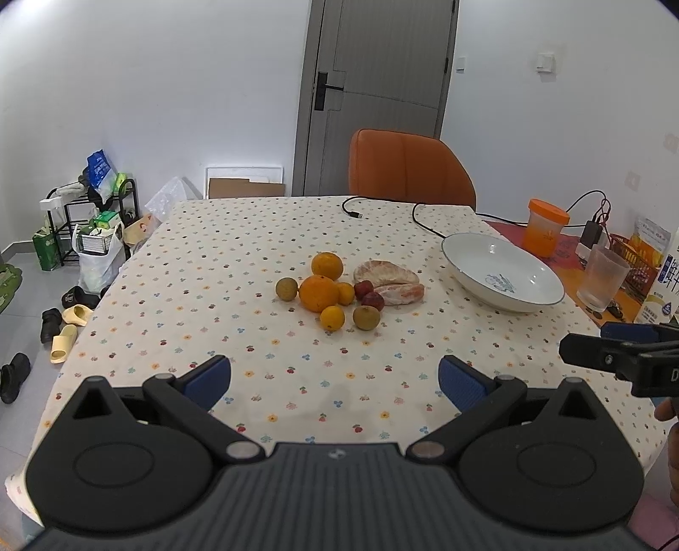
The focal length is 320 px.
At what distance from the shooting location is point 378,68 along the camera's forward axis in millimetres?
1513

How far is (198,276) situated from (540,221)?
0.650 metres

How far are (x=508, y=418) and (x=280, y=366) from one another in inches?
8.91

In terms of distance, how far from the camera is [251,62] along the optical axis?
4.556ft

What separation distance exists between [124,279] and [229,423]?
0.262 meters

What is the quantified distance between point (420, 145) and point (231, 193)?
1199mm

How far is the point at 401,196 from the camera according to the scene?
88.7cm

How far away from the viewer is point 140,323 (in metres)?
0.289

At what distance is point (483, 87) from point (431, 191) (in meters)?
0.959

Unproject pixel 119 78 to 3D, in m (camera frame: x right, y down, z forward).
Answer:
(-1.273, -1.193, 1.219)

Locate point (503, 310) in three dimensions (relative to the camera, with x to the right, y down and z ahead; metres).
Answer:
(0.227, 0.039, 0.390)

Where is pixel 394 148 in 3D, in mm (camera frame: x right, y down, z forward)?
(160, -382, 834)

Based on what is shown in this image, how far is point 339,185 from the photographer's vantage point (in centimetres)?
187.2

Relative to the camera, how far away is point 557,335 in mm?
355

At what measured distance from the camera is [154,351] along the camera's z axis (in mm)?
262

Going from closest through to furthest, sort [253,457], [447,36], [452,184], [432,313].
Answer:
1. [253,457]
2. [432,313]
3. [452,184]
4. [447,36]

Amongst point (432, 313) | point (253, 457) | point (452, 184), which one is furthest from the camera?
point (452, 184)

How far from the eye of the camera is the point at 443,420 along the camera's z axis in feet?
0.771

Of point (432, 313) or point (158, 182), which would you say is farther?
point (158, 182)

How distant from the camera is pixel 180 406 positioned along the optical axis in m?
0.073

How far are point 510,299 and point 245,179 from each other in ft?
5.421

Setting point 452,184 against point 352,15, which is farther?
point 352,15

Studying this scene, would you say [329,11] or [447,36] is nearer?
[329,11]
